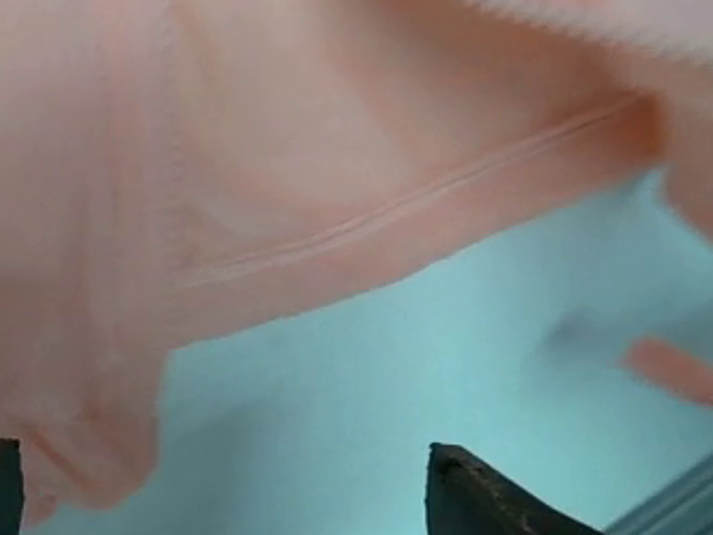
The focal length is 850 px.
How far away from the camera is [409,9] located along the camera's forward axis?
21.2 cm

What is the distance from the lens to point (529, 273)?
0.257 meters

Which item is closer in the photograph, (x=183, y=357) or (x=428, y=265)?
(x=183, y=357)

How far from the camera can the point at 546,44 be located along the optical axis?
23.2 centimetres

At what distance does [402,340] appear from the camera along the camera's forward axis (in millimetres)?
241

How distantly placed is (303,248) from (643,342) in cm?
12.9

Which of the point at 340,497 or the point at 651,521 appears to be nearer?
the point at 340,497

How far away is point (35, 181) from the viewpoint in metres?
0.175

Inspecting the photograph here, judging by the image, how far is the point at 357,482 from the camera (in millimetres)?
246

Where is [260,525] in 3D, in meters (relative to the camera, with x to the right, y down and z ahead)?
(-0.027, 0.074, 0.234)

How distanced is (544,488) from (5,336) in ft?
0.606

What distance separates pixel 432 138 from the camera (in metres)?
0.225

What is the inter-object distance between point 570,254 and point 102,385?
0.473ft

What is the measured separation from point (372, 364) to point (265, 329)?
0.117ft

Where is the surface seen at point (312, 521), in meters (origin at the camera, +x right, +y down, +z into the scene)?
(-0.013, 0.074, 0.242)

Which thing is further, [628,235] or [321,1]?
[628,235]

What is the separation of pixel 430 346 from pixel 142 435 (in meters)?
0.087

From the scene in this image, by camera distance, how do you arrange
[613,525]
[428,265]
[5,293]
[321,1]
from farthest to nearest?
1. [613,525]
2. [428,265]
3. [321,1]
4. [5,293]

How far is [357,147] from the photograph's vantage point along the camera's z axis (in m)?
0.216

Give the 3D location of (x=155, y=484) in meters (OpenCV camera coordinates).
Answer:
(-0.053, 0.057, 0.215)

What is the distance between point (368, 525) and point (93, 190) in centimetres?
13.3

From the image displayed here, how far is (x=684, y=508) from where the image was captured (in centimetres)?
32.0

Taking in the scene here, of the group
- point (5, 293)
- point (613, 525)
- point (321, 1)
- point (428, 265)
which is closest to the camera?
point (5, 293)
